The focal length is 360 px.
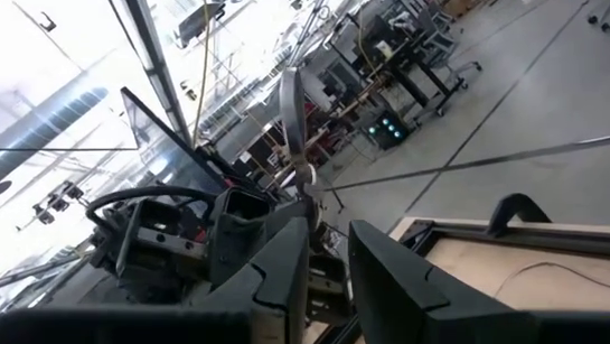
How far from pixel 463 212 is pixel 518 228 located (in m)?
2.207

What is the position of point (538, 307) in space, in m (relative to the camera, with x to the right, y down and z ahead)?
(0.248, 0.144, 0.389)

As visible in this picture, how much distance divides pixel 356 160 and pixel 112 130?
3.167 meters

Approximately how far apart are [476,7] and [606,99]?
3.555 meters

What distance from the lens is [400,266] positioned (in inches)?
2.89

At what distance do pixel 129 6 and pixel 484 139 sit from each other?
2.888 metres

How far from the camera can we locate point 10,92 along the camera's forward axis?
8.427 feet

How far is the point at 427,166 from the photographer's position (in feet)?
11.254

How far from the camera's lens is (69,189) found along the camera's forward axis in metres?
3.514

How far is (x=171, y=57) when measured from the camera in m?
3.250

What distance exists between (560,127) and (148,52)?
281.0 centimetres

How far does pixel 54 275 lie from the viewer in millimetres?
3506

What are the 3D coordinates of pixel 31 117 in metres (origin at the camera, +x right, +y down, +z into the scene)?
(-2.062, -0.414, 2.661)

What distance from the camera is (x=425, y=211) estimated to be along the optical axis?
3.010m

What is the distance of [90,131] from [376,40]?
3482mm

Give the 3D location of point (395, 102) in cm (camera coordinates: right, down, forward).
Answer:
(117.5, -90.1, 474.4)

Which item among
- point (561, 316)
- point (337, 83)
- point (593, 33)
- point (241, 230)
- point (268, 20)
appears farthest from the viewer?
point (337, 83)

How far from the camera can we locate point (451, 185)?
300.4 centimetres

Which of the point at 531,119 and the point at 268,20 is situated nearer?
the point at 531,119

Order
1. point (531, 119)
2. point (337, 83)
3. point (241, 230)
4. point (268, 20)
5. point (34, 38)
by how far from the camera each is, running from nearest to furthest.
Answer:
point (241, 230) → point (34, 38) → point (531, 119) → point (268, 20) → point (337, 83)

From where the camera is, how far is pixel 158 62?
8.489ft

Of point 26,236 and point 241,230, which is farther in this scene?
point 26,236

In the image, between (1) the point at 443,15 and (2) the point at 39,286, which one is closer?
(2) the point at 39,286
